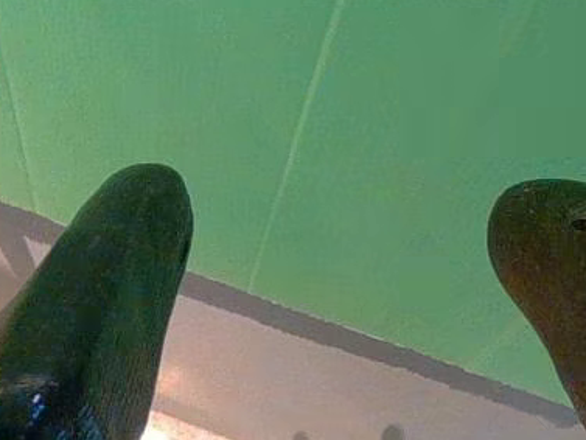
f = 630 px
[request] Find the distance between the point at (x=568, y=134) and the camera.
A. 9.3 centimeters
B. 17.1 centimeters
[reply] B
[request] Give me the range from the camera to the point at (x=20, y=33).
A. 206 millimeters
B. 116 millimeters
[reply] A
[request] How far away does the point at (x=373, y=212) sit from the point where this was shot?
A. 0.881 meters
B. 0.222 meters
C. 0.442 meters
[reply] B
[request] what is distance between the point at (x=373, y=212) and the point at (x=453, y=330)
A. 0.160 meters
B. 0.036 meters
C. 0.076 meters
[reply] C
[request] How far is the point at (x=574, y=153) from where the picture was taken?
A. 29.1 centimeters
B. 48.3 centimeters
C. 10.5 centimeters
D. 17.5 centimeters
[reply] D
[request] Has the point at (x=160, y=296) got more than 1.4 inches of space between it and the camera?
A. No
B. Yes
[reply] B
